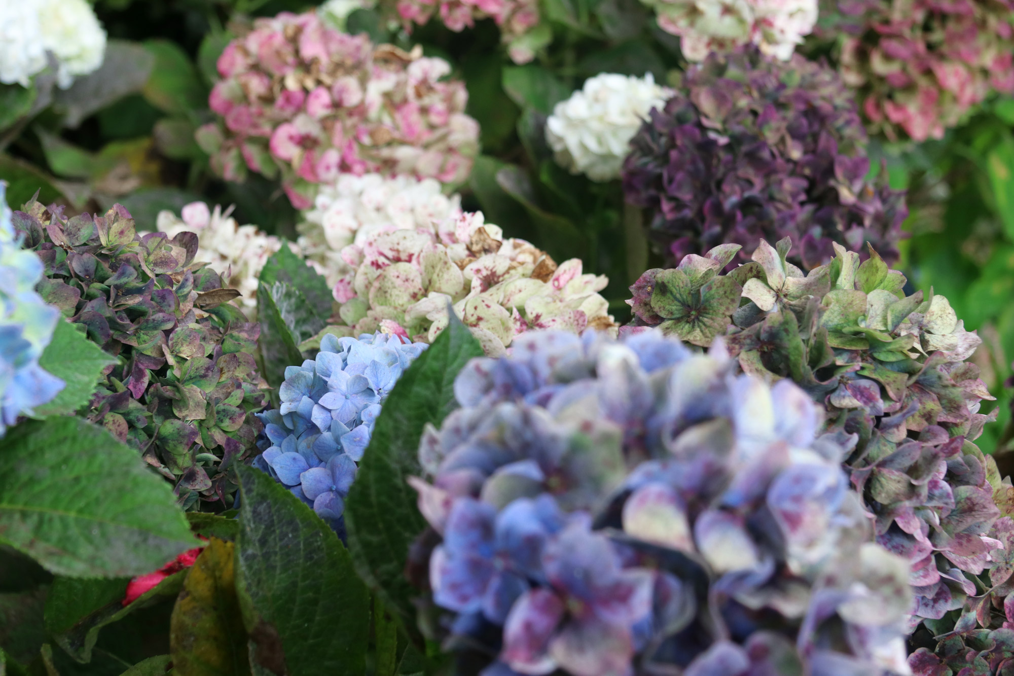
**Question:** I'm wondering how far the green leaf @ (x=397, y=462) is from the faded green hydrangea bloom @ (x=859, y=390).
[A] 32.6 centimetres
[B] 18.6 centimetres
**Answer:** [B]

**Question:** Camera-to-faded green hydrangea bloom @ (x=859, y=390) range?
[A] 47.6 centimetres
[B] 155.4 centimetres
[C] 86.0 centimetres
**Answer:** [A]

**Question:** The green leaf @ (x=397, y=462) or the purple hydrangea bloom @ (x=759, y=164), which one's closer?
[A] the purple hydrangea bloom
[B] the green leaf
**Answer:** [B]

**Question:** Depth estimate for the pink hydrangea bloom @ (x=333, y=110), please.
[A] 73.4 centimetres
[B] 44.6 centimetres
**Answer:** [A]

**Question:** Of the blue hydrangea bloom @ (x=330, y=416) and the spot at pixel (x=727, y=90), which is a longer way from the camera?
[A] the blue hydrangea bloom @ (x=330, y=416)
[B] the spot at pixel (x=727, y=90)
**Answer:** [B]

**Question:** Looking at this photo, what's the depth of the spot at pixel (x=505, y=561)?
[A] 76.4 centimetres
[B] 53.2 centimetres
[C] 109.8 centimetres
[D] 37.1 centimetres
**Answer:** [D]

**Question:** Find the distance between the spot at pixel (x=911, y=444) and the camera.
[A] 47.4 centimetres
[B] 101.1 centimetres
**Answer:** [A]

